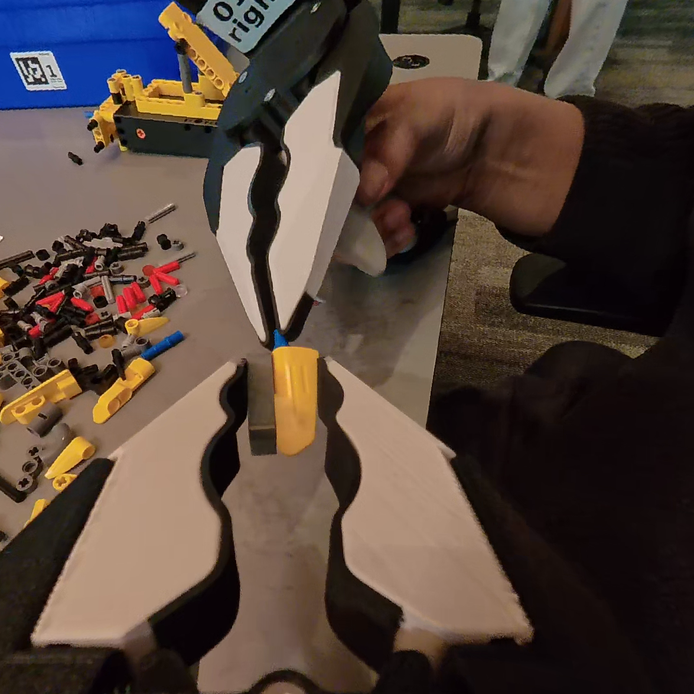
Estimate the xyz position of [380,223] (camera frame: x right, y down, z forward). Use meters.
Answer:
(0.013, -0.056, 0.236)

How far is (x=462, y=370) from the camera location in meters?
1.219

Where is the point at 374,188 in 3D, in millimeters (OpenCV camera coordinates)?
(8, -61, 203)

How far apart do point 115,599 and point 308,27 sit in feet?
0.741

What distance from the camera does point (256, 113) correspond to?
21.2cm

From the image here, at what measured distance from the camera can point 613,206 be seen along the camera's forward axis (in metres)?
0.301

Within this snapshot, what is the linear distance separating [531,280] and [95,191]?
1.141 feet

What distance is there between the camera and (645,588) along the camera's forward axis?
0.609ft

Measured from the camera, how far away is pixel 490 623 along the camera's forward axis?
6.4 centimetres

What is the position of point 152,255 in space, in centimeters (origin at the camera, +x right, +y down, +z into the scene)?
(-12.8, -5.8, 30.1)

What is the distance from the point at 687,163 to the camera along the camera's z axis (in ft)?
0.971

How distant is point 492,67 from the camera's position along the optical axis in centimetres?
187.1

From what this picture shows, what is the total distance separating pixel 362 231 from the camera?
0.202m

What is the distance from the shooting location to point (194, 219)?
1.078 ft
